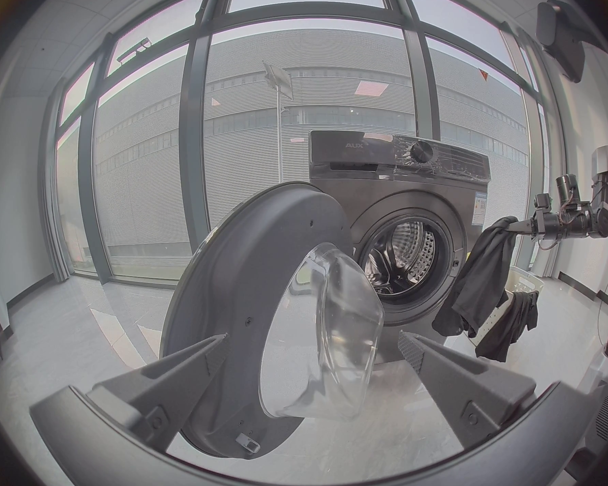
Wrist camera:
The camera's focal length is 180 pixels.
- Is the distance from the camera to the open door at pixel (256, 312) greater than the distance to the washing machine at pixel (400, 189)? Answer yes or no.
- No
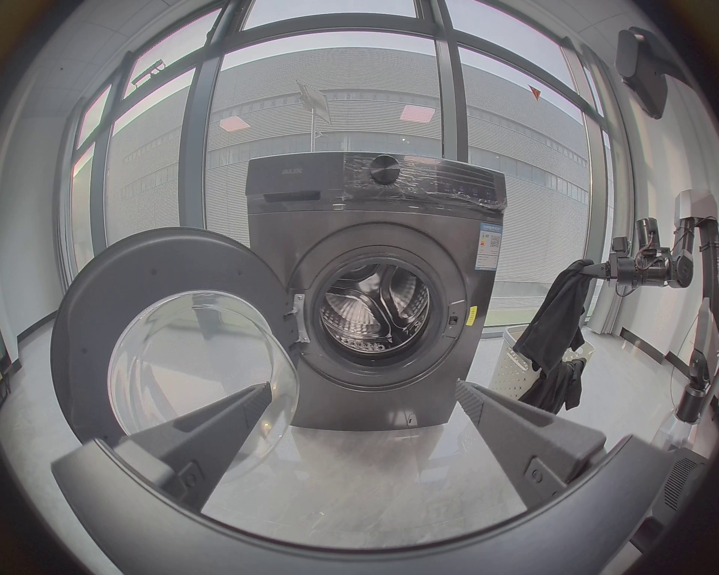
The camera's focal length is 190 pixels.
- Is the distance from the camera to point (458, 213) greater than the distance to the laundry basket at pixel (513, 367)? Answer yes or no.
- No
